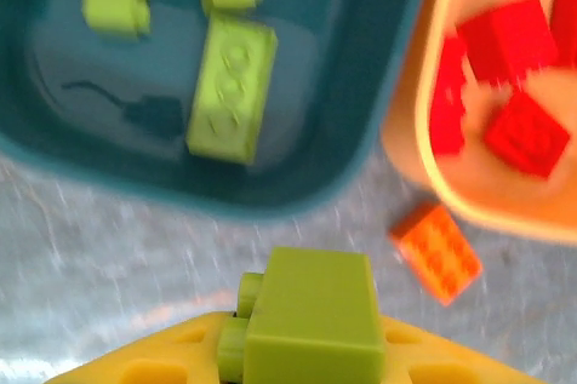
* **distance camera to the orange brick at x=429, y=240:** 10 in.
* **object length the orange brick at x=429, y=240:** 2 in.
